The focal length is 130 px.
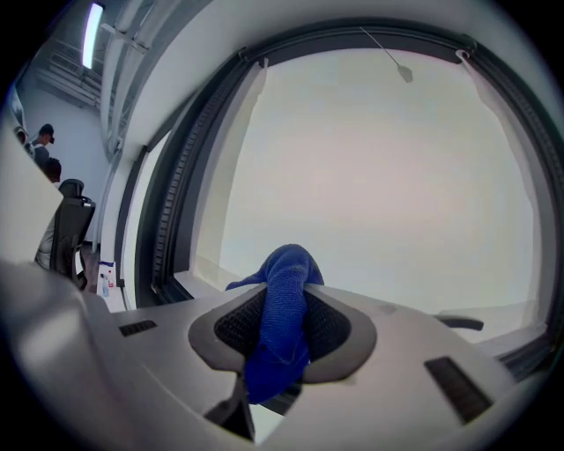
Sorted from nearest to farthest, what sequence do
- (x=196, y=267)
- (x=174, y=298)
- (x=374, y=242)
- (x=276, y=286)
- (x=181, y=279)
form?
1. (x=276, y=286)
2. (x=374, y=242)
3. (x=174, y=298)
4. (x=181, y=279)
5. (x=196, y=267)

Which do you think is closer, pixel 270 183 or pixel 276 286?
pixel 276 286

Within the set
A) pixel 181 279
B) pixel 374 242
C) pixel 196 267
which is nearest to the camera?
pixel 374 242

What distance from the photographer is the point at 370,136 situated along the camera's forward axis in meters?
0.16

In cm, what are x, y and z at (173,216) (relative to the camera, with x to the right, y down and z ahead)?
(-23.0, -1.1, 22.8)

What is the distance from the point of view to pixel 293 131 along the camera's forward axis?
0.22 metres

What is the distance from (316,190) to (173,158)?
31.5cm

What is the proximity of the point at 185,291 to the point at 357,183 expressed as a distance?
327mm

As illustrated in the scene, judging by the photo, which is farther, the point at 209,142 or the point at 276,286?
the point at 209,142

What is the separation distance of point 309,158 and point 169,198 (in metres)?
0.28

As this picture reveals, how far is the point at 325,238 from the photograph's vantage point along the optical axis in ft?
0.55

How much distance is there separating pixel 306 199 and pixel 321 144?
0.10m

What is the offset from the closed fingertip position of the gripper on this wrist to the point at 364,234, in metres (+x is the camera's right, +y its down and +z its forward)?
(0.105, -0.037, 0.042)

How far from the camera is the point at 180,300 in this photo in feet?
0.58

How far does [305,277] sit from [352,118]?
251mm

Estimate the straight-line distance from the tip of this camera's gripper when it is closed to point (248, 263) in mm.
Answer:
117

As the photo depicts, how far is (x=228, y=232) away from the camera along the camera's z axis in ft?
0.78

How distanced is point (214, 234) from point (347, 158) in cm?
27.5

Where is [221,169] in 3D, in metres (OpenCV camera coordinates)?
(-0.146, -0.121, 0.282)

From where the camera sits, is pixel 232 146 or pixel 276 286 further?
pixel 232 146

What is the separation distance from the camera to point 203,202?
0.28 m

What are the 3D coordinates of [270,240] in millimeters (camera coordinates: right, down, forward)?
(-20, 28, 200)

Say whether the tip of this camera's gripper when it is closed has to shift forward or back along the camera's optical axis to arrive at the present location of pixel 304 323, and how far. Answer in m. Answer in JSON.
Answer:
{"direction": "back", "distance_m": 0.026}

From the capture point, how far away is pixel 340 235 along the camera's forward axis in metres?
0.16

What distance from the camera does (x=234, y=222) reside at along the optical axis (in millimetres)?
236

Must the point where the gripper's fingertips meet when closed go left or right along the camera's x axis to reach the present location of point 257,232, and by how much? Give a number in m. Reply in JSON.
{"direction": "left", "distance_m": 0.036}

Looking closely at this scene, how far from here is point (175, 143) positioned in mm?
229
